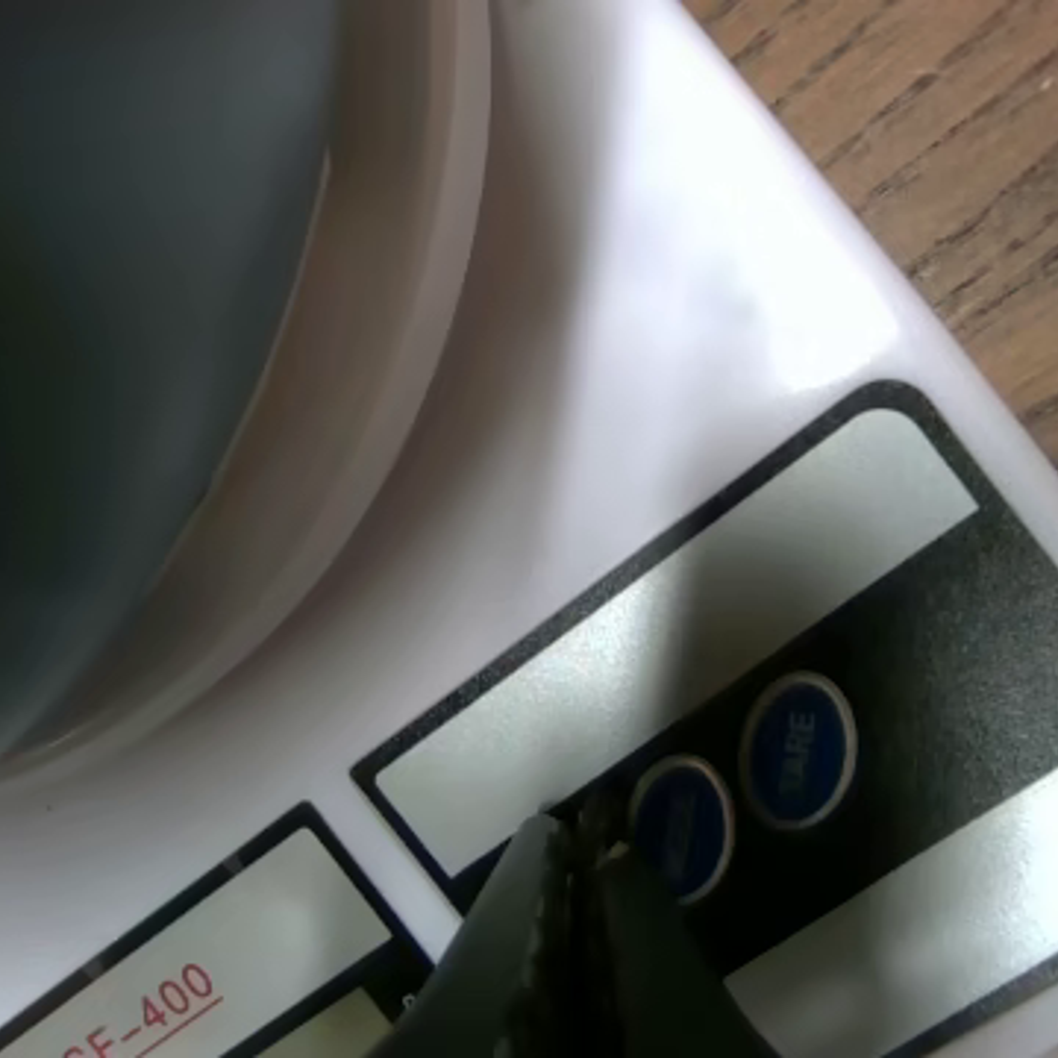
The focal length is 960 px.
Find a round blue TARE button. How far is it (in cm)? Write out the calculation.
Location: (800, 724)
Endpoints: (799, 674), (799, 827)
Apparent size = 827 - 674 = 153 px
True size ≈ 1.5 cm
Distance = focal length × true size / apparent size = 960 × 1.5 / 153 = 9.4 cm
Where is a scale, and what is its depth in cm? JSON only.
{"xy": [721, 498], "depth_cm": 9.1}
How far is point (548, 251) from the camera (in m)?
0.09
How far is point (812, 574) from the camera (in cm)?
9.0
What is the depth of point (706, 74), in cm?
9.1
